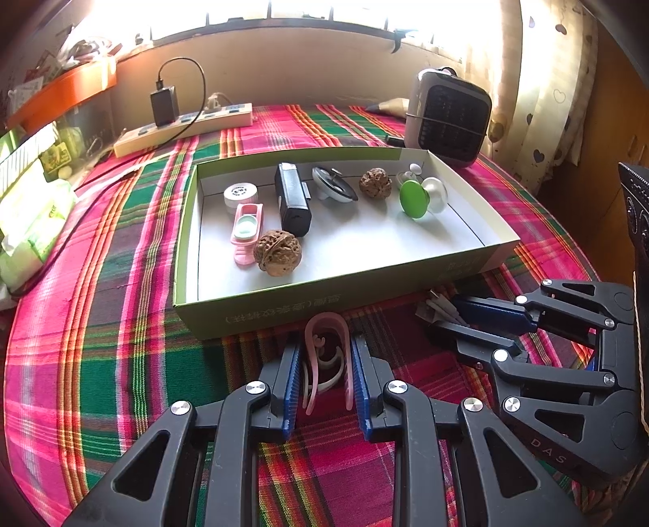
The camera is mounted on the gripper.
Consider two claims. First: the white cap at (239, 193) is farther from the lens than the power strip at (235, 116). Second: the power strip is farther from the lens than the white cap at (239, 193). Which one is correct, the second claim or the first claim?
The second claim
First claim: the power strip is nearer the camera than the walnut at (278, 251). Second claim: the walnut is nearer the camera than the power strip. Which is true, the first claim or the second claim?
The second claim
